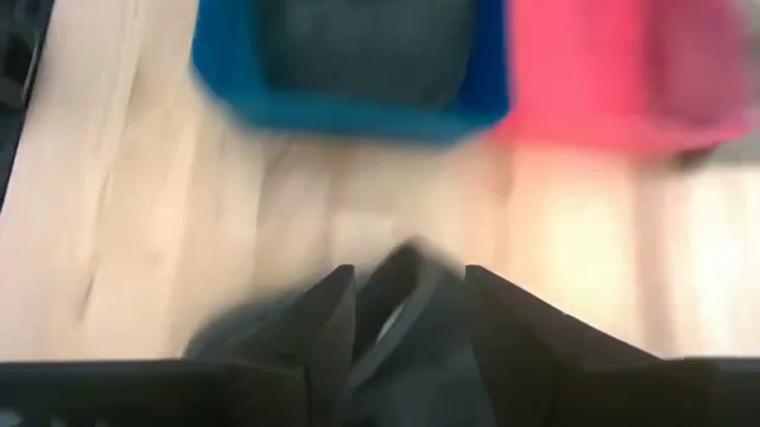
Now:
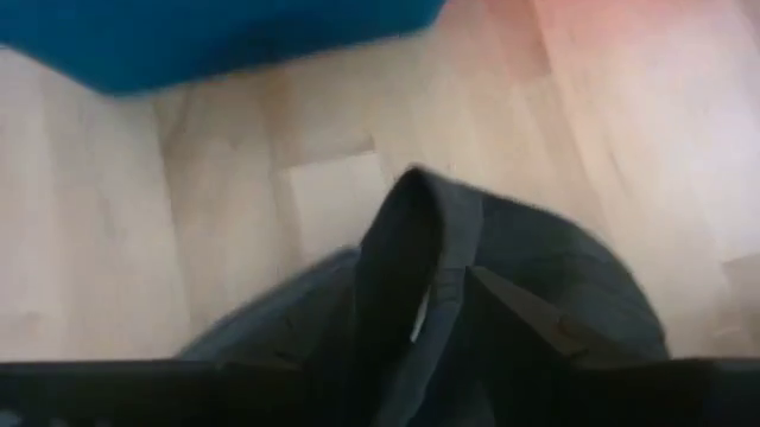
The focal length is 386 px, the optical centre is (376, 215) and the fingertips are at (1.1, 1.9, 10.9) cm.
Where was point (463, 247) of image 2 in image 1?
[424, 293]
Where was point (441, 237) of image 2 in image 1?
[417, 285]
